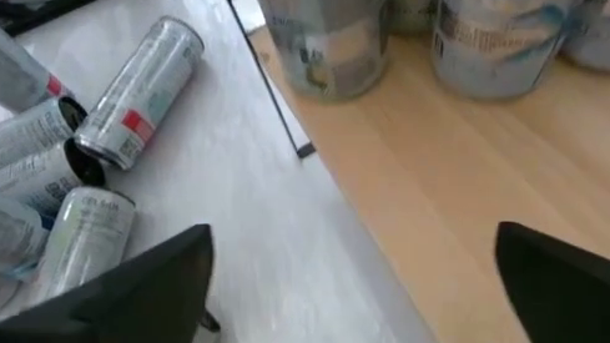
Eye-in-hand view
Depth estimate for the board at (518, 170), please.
6.8 inches, roughly.
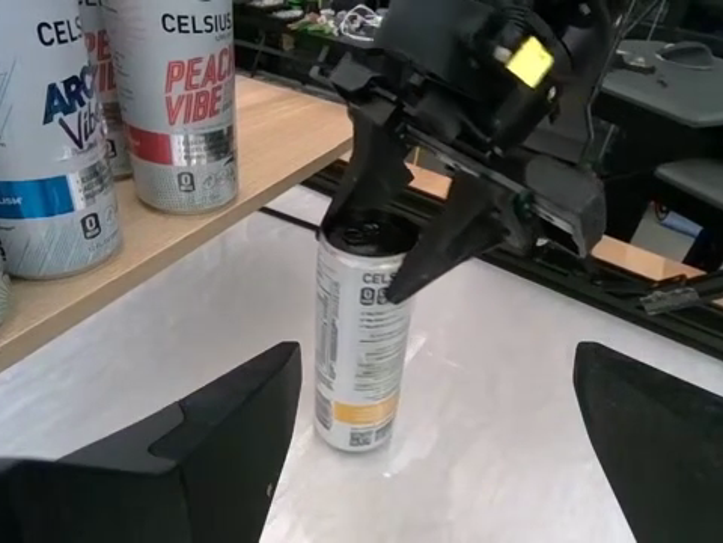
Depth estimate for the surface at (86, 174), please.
8.2 inches, roughly.
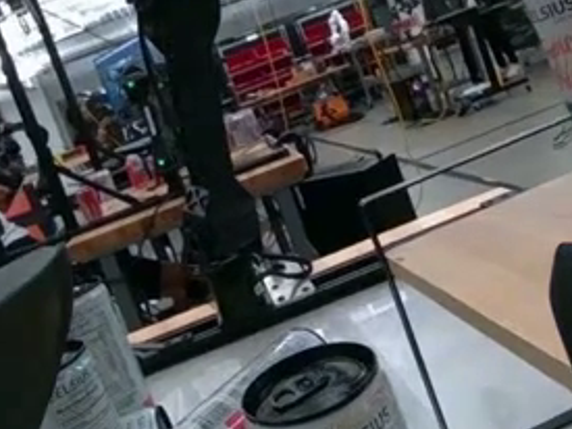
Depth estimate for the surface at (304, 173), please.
73.2 inches, roughly.
